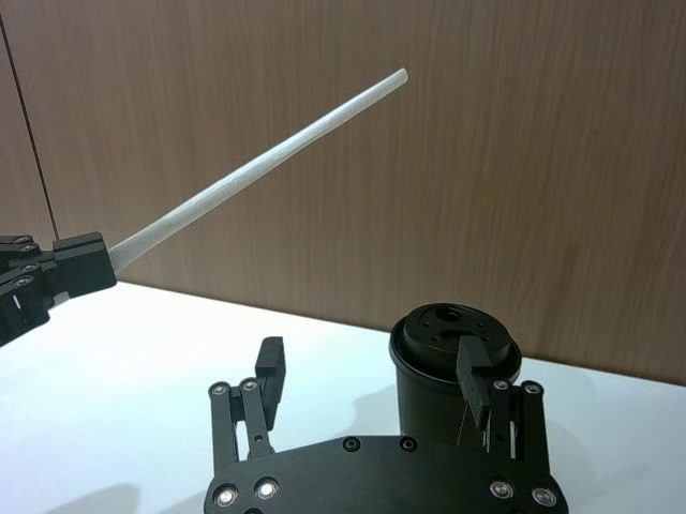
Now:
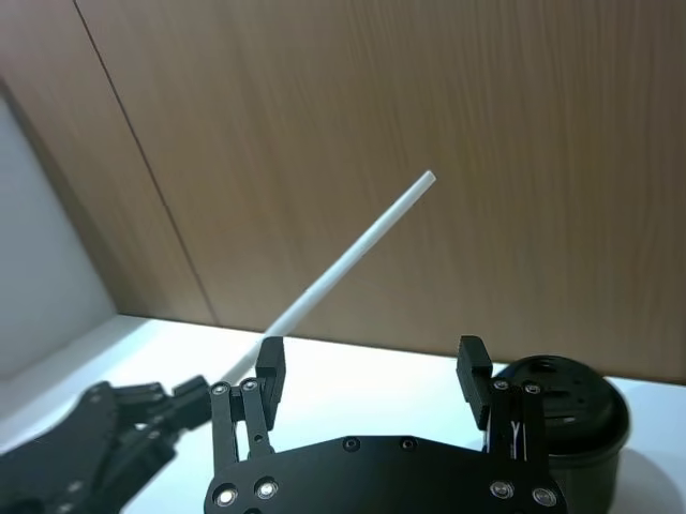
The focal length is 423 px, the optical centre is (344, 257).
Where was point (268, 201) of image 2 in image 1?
[168, 124]
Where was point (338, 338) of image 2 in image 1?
[216, 295]
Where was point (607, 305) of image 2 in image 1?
[491, 281]
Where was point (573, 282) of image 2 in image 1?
[468, 255]
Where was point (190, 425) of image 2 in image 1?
[75, 292]
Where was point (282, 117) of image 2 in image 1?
[209, 28]
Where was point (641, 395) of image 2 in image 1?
hidden
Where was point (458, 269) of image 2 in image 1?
[364, 230]
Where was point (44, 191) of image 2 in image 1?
out of view
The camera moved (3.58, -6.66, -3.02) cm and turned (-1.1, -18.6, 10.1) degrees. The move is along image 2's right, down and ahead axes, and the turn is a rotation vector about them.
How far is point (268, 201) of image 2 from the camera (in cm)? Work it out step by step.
Match in image 1: (168, 124)
Lens distortion: small
With the camera's turn undone = (168, 124) rotated by (1.1, 18.6, -10.1) degrees = (294, 145)
Parallax in y = 145 − 201 = -56 px
Pixels from centre = 145 − 257 = -112 px
Depth = (focal length × move down − pixels from centre × move ahead) / parallax = (423 × (-6.66) − (-112) × (-3.02)) / (-56) = (-2817.18 − 338.24) / (-56) = -3155.42 / (-56) = 56.3 cm
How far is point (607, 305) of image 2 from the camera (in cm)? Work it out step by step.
Match in image 1: (491, 281)
Lens distortion: small
With the camera's turn undone = (491, 281) rotated by (1.1, 18.6, -10.1) degrees = (673, 232)
Parallax in y = 232 − 305 = -73 px
Pixels from centre = 232 − 257 = -25 px
Depth = (focal length × move down − pixels from centre × move ahead) / parallax = (423 × (-6.66) − (-25) × (-3.02)) / (-73) = (-2817.18 − 75.5) / (-73) = -2892.68 / (-73) = 39.6 cm
